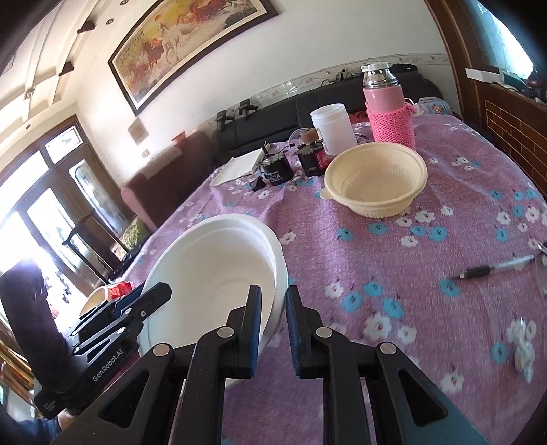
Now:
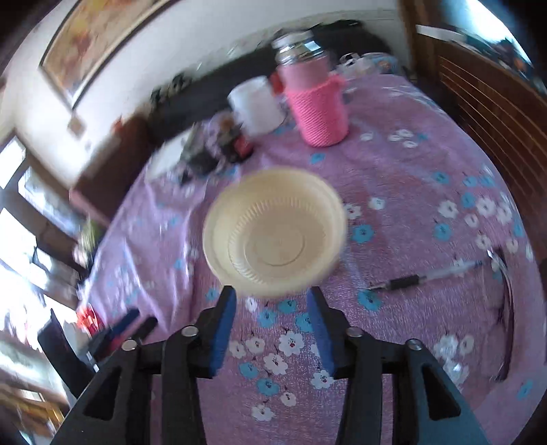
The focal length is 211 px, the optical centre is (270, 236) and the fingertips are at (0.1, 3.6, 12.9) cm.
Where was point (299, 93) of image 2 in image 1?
[379, 114]
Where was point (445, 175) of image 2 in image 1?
[498, 193]
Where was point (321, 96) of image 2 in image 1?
[398, 119]
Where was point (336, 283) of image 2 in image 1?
[420, 274]
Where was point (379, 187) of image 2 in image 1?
[447, 199]
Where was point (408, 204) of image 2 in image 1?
[473, 212]
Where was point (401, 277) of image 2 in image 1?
[475, 268]
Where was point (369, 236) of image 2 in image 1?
[444, 236]
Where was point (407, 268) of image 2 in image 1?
[477, 262]
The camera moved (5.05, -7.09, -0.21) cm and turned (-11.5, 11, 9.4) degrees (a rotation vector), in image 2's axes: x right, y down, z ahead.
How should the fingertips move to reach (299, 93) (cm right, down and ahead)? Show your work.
Same point in image 1: (379, 114)
Lens distortion: too large to triangulate
Depth by eye ≈ 24.5 cm
Right of the camera ≈ 4.1 cm
Down from the camera ≈ -20.2 cm
Offset = (right, down, depth) − fingertips = (4.1, -20.2, 24.5) − (0.1, 3.6, 12.9) = (4.0, -23.8, 11.6) cm
Between the fingers? no
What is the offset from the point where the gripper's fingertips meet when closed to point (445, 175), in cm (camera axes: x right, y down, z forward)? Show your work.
Same point in image 1: (498, 193)
Lens distortion: too large to triangulate
Depth by eye ≈ 19.8 cm
Right of the camera ≈ 23.3 cm
Down from the camera ≈ -8.1 cm
Offset = (right, down, depth) − fingertips = (23.3, -8.1, 19.8) − (0.1, 3.6, 12.9) = (23.2, -11.7, 6.9) cm
Between the fingers? no
